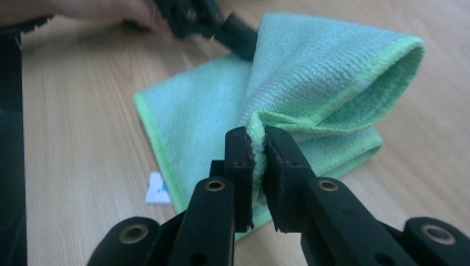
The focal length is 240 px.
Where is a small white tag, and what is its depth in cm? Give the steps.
Position in the image: (157, 196)
Endpoints: (157, 172), (157, 203)
Size in the image = 203 - 172 = 31 px
Physical size ≈ 2.1 cm
Distance = focal length × physical size / size in the image = 240 × 2.1 / 31 = 16.3 cm
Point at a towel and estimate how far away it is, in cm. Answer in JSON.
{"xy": [328, 74], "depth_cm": 8.9}
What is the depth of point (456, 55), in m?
0.177
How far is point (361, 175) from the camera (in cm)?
14.5
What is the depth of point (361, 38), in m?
0.093
